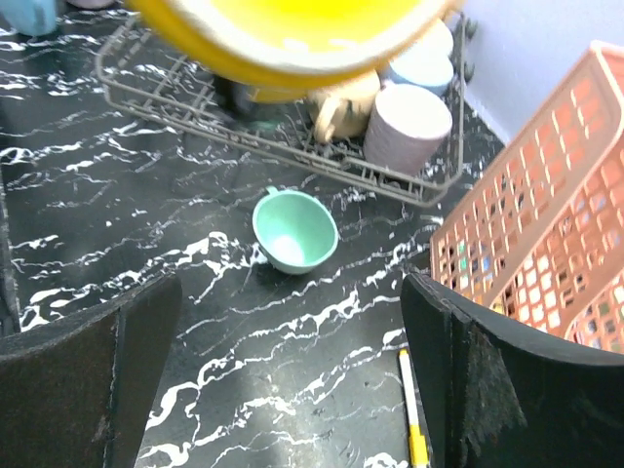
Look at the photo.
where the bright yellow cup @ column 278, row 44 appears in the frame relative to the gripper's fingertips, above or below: Above.
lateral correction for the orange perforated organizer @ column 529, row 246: Right.
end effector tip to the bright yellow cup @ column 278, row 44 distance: 9 cm.
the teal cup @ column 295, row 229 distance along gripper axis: 21 cm.
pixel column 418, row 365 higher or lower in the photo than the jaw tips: Lower.
